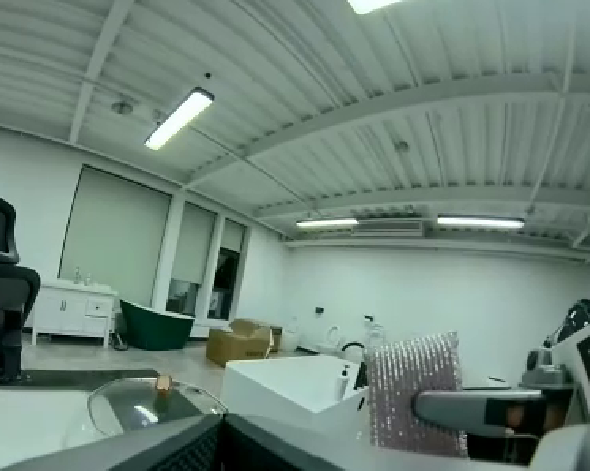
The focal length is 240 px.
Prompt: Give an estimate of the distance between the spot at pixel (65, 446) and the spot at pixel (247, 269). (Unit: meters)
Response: 4.90 meters

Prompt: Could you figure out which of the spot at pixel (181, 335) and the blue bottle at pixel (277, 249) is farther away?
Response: I can't tell, because I don't see any blue bottle.

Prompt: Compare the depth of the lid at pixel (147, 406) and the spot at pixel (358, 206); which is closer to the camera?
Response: the lid at pixel (147, 406)

